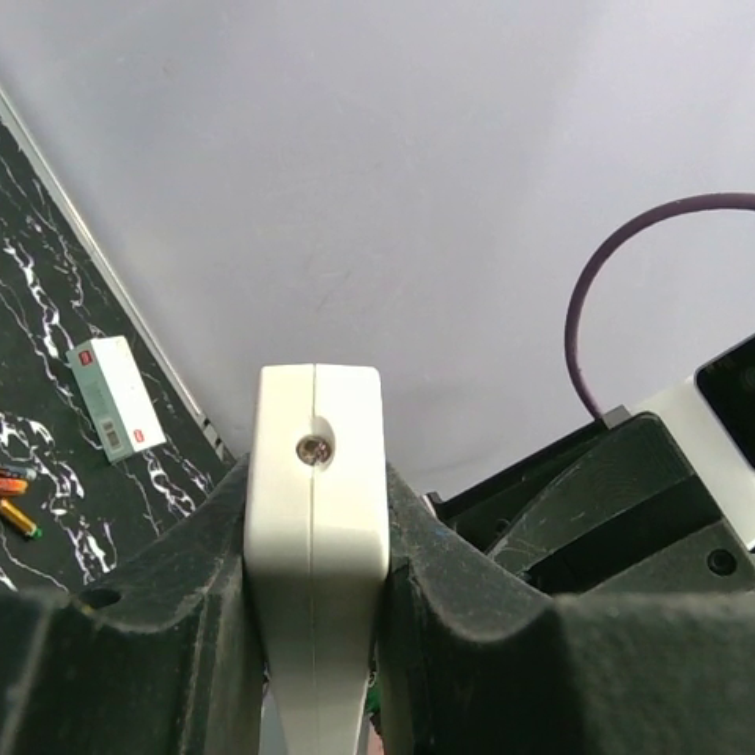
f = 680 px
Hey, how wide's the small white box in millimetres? 57
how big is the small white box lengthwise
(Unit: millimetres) 112
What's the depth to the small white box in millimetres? 627
